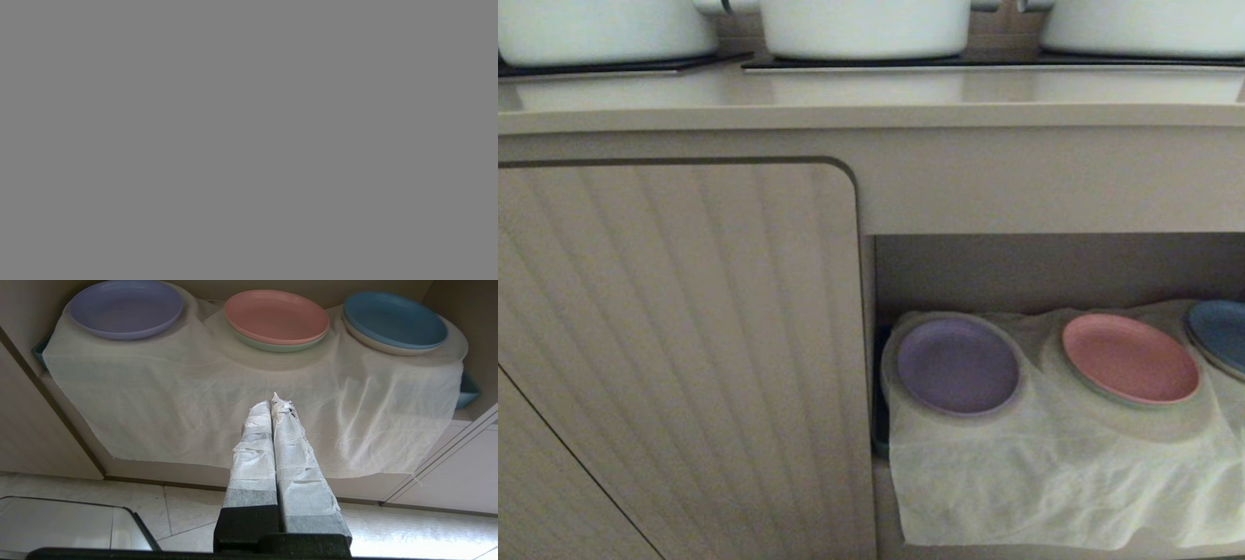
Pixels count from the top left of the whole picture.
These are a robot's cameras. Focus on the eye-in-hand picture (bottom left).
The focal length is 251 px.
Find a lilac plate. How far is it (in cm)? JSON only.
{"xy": [126, 307], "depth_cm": 49.6}
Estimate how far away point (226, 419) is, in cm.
45.6
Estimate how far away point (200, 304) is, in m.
0.528
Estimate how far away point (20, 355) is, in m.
0.397
